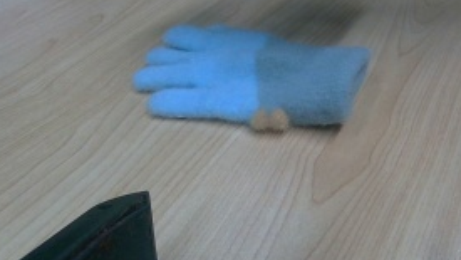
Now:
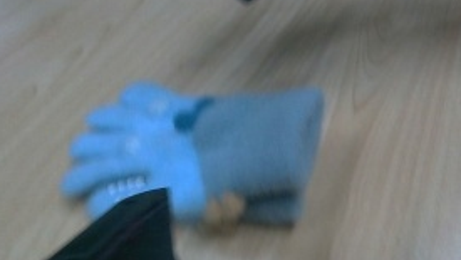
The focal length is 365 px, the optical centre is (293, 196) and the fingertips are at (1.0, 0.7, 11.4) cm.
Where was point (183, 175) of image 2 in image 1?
[240, 93]
